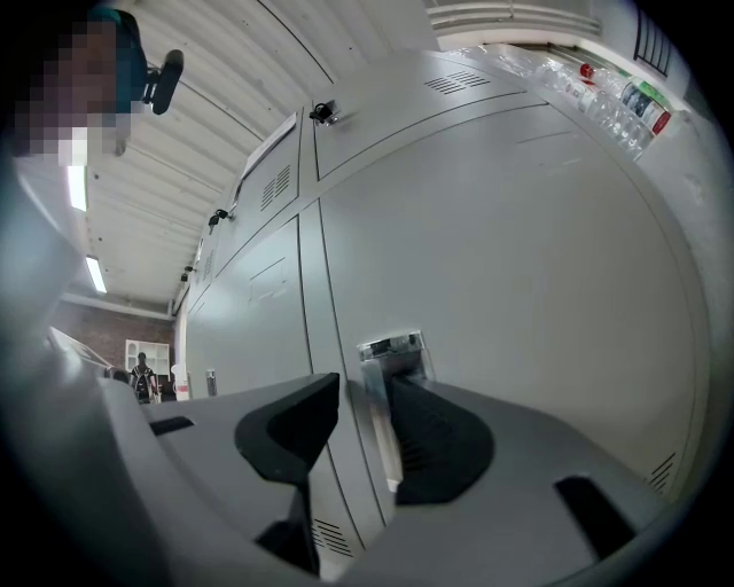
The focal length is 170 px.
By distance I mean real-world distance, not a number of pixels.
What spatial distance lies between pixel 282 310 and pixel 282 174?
20.1 centimetres

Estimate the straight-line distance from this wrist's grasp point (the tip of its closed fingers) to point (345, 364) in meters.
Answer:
0.011

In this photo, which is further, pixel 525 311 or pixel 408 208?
pixel 408 208

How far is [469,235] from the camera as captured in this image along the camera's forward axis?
96 mm

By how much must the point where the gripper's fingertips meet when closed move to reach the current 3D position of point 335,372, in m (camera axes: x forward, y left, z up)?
(0.009, 0.015, -0.006)

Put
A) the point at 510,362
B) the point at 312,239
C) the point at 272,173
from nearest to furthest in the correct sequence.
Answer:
the point at 510,362 < the point at 312,239 < the point at 272,173

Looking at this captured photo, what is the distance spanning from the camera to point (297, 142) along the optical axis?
0.221m

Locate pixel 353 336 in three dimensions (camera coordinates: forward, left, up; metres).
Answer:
(0.116, 0.009, -0.032)

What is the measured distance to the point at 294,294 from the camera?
0.150 m

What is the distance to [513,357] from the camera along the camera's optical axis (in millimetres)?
70

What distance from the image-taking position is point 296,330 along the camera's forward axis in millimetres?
140

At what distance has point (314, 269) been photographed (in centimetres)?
14.4

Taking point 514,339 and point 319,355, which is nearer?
point 514,339

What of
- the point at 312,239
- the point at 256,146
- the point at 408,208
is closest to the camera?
the point at 408,208

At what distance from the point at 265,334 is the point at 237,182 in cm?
43.4

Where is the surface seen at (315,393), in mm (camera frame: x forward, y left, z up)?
(73, 24, -50)

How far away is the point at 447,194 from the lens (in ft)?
0.349

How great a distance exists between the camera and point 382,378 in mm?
102

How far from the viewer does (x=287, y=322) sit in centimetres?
14.7

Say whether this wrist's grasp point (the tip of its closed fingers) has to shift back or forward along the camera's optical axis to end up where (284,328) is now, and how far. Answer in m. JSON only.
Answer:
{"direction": "forward", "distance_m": 0.040}

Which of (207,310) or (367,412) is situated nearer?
(367,412)

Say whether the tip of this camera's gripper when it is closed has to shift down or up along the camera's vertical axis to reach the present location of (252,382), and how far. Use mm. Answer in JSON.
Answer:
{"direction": "down", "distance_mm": 49}

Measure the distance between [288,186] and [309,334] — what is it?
189 millimetres

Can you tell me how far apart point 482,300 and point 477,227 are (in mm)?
46

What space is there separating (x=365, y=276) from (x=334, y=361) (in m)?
0.065

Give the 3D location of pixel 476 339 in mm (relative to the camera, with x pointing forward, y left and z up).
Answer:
(82, -59, -27)

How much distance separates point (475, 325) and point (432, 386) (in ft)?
0.131
